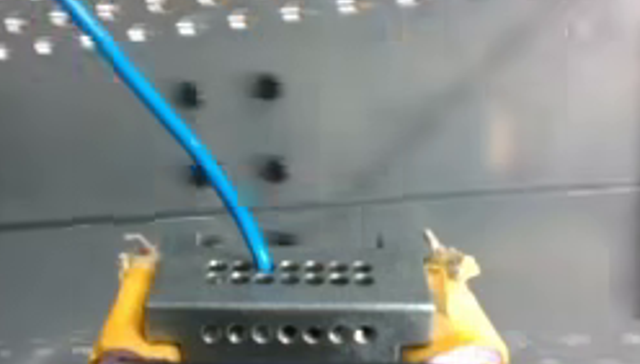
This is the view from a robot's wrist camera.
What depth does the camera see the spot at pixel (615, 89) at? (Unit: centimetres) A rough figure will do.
26 centimetres.
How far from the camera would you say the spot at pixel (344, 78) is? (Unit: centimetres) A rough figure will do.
28 centimetres.
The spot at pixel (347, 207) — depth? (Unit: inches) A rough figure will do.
11 inches.
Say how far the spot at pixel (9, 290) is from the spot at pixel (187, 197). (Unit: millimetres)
96 millimetres.
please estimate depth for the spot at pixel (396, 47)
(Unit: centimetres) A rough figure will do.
27 centimetres.
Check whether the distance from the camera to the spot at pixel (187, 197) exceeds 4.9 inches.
Yes.
